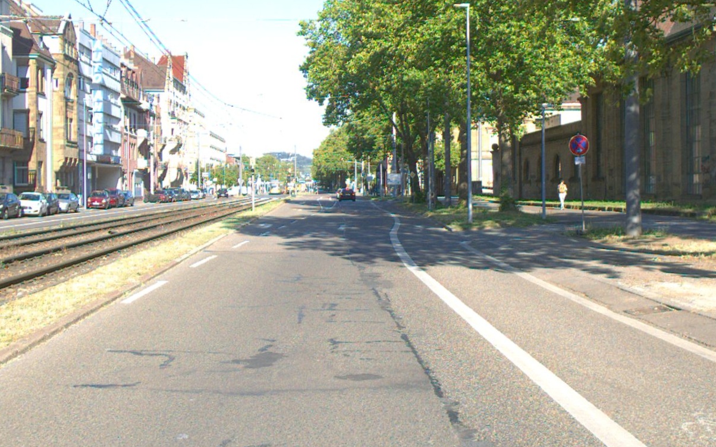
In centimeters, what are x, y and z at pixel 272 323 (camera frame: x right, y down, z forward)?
(-99, 110, 1119)

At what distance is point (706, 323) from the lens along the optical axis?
11.4 m

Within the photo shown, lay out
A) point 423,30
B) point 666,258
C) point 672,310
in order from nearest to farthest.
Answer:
1. point 672,310
2. point 666,258
3. point 423,30

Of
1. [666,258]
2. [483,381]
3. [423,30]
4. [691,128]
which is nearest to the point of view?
[483,381]

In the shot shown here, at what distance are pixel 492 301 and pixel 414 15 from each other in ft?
114

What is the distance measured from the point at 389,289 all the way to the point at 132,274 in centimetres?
455

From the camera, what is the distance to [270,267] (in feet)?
61.8

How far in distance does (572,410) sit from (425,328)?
4.02 metres

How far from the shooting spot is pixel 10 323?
10632mm

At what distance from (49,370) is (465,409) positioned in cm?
361

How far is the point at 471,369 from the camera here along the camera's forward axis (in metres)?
8.34

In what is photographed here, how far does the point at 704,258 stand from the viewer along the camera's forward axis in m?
19.2

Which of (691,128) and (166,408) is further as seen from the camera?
(691,128)

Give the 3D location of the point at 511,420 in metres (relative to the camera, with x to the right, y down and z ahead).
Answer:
(1.03, 1.25, 6.49)

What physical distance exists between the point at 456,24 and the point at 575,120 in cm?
3924

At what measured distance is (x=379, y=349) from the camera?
371 inches

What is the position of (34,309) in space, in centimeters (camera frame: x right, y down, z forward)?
(-393, 100, 1167)

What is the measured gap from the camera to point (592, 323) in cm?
1161

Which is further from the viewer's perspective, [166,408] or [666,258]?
[666,258]

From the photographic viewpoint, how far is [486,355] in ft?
29.8

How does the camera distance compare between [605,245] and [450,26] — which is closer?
[605,245]

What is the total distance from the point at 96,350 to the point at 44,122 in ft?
243

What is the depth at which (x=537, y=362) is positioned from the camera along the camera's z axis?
877 cm
